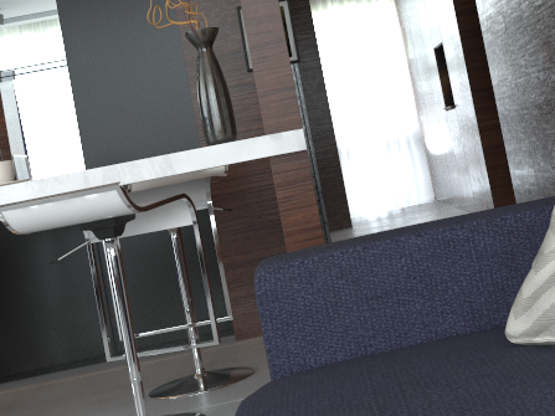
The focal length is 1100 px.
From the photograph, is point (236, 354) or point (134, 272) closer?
point (236, 354)

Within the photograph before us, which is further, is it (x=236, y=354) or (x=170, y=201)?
(x=236, y=354)

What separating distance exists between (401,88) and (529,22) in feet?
18.2

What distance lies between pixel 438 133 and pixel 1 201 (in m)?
6.50

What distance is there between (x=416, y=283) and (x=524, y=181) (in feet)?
13.1

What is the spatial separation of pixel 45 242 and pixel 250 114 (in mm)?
1002

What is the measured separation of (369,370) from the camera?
182 cm

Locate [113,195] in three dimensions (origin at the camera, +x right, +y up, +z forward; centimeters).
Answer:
(-43, 4, 294)

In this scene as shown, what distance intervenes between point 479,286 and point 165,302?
9.00 ft

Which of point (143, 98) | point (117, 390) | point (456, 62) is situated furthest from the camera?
point (456, 62)

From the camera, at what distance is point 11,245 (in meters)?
4.70

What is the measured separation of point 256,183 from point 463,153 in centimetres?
378

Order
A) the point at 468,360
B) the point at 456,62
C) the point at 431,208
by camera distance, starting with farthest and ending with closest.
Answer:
the point at 431,208 > the point at 456,62 > the point at 468,360

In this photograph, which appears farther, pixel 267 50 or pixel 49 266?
pixel 49 266

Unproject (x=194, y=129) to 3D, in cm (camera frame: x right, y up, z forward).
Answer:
(-35, 33, 466)

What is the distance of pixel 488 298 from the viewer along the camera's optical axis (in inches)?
82.4

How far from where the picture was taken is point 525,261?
209 centimetres

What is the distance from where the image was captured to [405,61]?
10498 mm

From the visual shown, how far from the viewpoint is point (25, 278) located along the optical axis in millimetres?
4701

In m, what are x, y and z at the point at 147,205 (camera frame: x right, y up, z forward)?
(-0.35, 0.01, 3.05)

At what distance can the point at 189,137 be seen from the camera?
4656mm

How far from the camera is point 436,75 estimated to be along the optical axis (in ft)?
28.3

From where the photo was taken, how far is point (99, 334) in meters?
4.71
